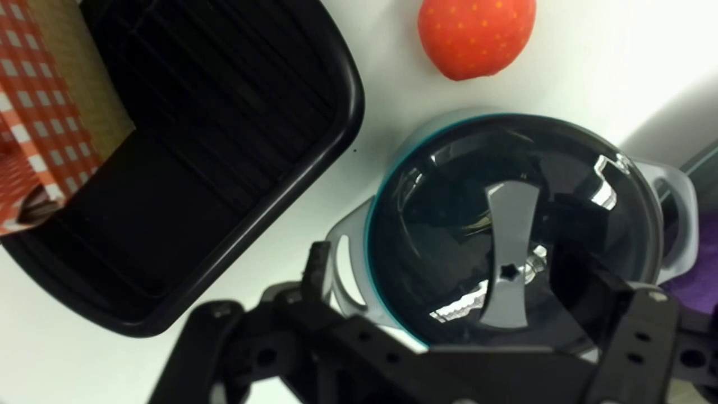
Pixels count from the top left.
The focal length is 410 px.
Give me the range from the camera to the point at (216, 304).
I'd estimate 10.8 centimeters.
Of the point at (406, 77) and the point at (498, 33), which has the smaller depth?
The point at (498, 33) is in front.
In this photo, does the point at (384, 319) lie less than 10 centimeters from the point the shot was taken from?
No
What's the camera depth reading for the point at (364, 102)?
Depth: 21.4 centimeters.
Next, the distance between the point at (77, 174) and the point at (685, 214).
Looks like 23.0 centimeters.
